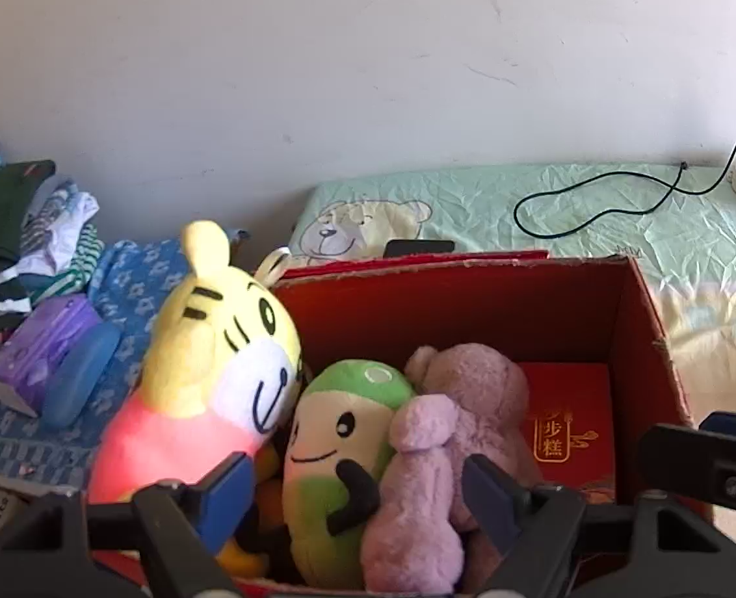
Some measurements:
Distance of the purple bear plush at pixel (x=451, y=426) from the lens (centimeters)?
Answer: Approximately 22 cm.
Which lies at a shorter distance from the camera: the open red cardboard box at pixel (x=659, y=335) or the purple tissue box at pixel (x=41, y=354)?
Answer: The open red cardboard box.
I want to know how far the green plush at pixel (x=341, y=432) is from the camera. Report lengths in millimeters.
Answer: Approximately 232 mm.
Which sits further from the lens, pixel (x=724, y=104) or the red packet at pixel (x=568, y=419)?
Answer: Pixel (x=724, y=104).
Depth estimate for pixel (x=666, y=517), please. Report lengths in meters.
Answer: Approximately 0.07 m.
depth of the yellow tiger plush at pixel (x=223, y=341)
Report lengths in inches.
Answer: Approximately 9 in.
